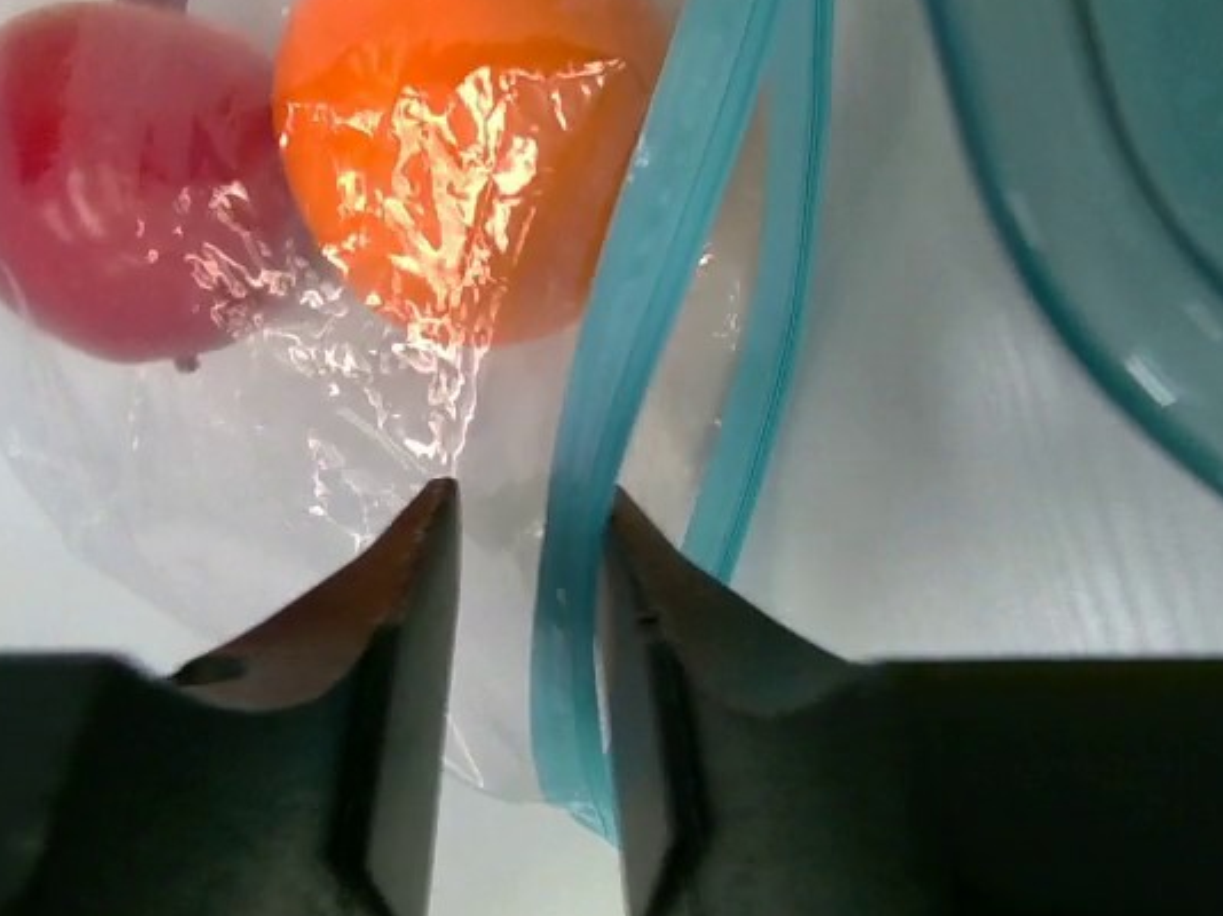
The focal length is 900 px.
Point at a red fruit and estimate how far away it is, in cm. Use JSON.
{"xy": [117, 193], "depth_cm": 15.4}
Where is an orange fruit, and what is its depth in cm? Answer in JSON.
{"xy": [475, 49], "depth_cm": 13.4}
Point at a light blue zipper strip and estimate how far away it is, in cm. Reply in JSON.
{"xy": [704, 101], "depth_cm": 11.9}
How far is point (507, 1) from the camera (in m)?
0.135
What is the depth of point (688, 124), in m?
0.119
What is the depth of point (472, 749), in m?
0.228
